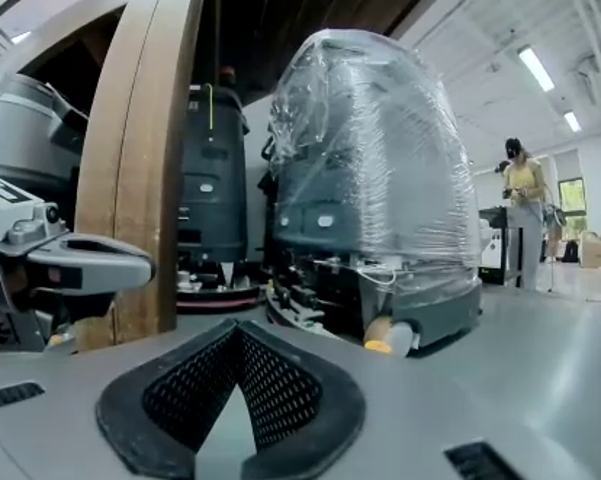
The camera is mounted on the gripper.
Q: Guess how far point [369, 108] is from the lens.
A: 559 mm
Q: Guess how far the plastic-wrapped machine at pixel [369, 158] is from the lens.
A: 562 mm
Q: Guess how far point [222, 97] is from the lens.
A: 836 mm
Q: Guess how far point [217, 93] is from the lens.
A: 805 mm
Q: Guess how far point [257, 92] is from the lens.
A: 1660 mm
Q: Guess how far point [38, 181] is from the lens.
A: 234 mm
